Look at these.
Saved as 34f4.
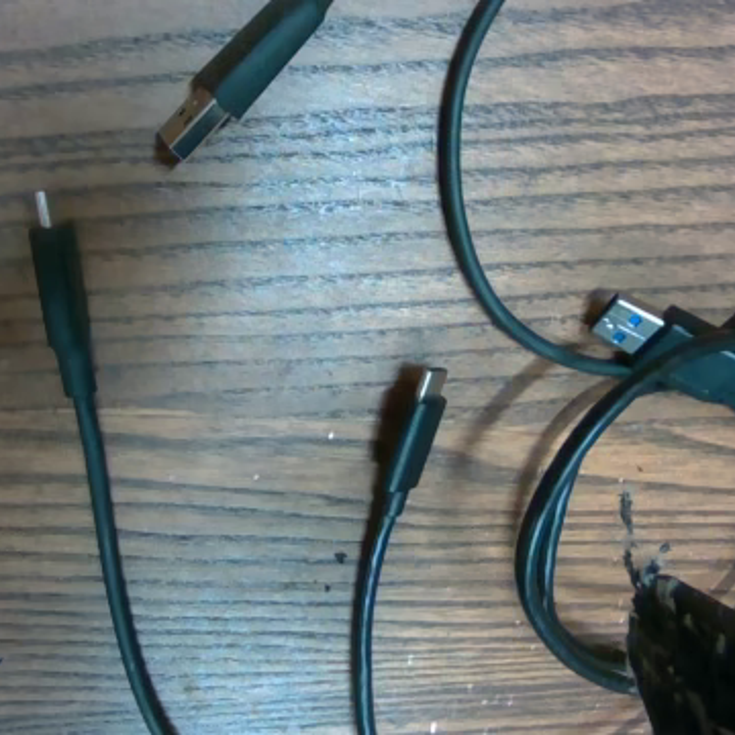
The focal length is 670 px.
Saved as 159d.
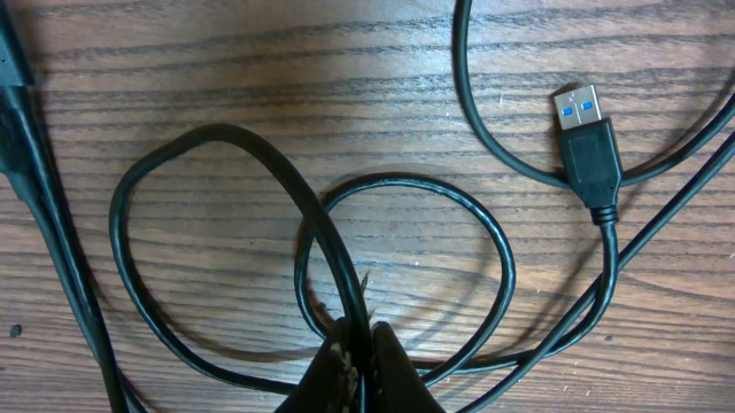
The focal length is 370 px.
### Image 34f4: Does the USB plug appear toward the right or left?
Left.

